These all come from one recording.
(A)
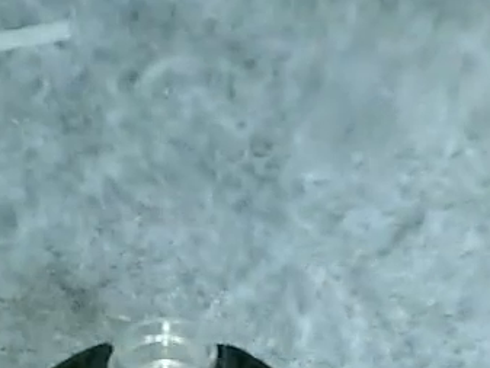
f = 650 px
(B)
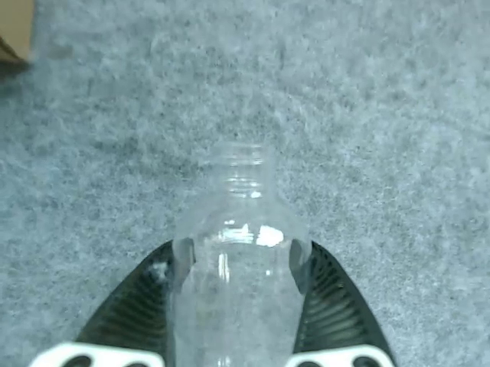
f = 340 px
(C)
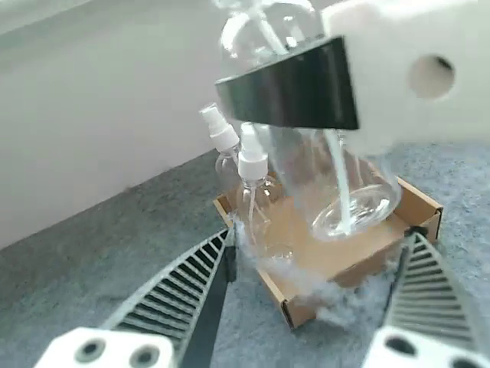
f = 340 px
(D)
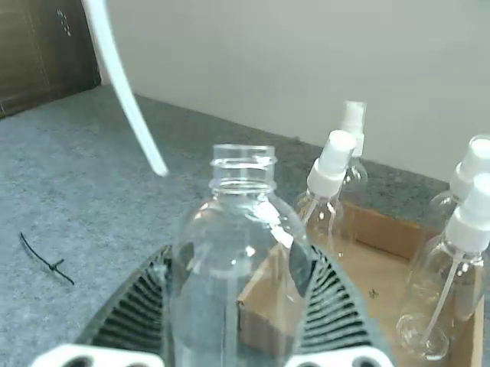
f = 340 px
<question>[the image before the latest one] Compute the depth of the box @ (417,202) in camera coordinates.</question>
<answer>29.5 centimeters</answer>
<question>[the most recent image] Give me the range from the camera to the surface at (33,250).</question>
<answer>34.1 centimeters</answer>
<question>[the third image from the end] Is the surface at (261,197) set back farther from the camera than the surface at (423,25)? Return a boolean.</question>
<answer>False</answer>
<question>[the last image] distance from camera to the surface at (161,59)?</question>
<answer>60.5 centimeters</answer>
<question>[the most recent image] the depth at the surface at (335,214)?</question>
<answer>25.0 centimeters</answer>
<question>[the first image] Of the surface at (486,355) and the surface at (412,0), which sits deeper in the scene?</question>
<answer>The surface at (486,355)</answer>
